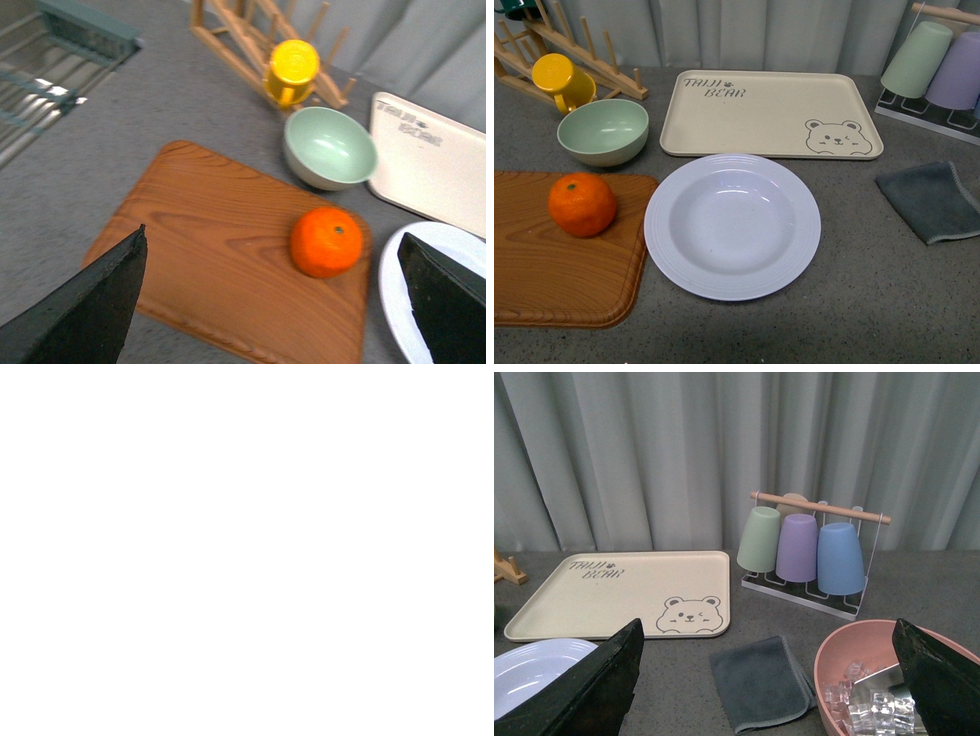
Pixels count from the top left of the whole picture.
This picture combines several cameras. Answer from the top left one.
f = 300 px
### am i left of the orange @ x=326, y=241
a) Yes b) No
a

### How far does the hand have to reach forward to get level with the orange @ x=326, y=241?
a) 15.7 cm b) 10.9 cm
a

